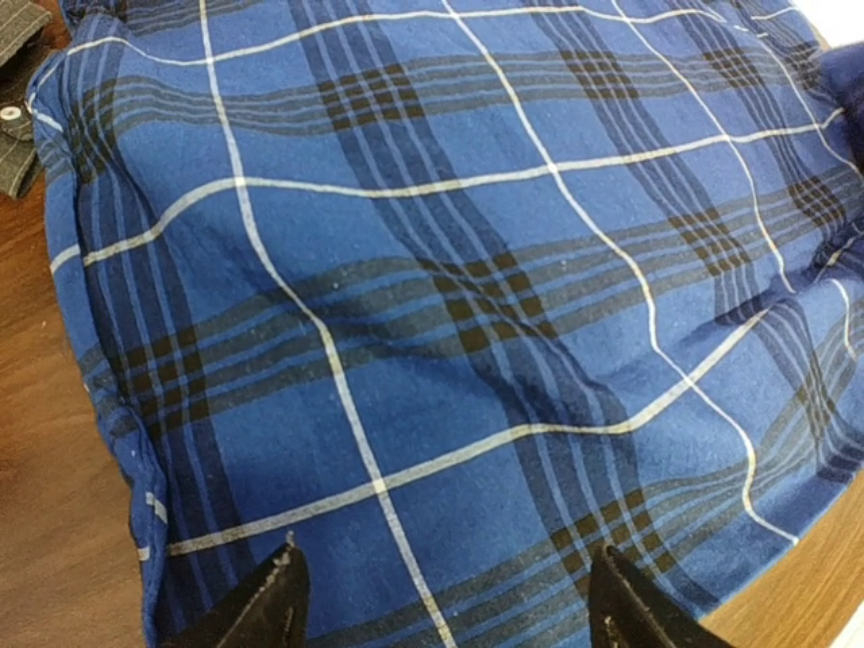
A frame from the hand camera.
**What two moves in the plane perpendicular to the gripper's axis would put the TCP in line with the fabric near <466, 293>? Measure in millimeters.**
right 5 mm and up 45 mm

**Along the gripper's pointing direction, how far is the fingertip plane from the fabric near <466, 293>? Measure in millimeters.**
~59 mm

